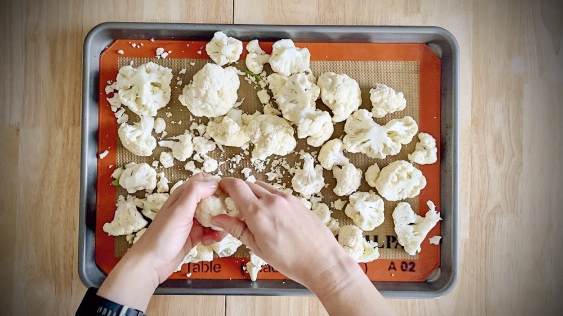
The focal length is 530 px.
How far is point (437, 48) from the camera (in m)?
0.66
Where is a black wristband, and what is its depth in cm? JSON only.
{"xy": [103, 306], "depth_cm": 51.8}
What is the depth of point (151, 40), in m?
0.66
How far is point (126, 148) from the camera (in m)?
0.65
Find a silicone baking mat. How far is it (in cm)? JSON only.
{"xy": [326, 56], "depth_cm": 66.2}
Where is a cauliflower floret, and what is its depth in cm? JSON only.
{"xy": [211, 91], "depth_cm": 62.3}
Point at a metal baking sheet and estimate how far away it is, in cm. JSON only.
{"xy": [273, 34], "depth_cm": 65.4}
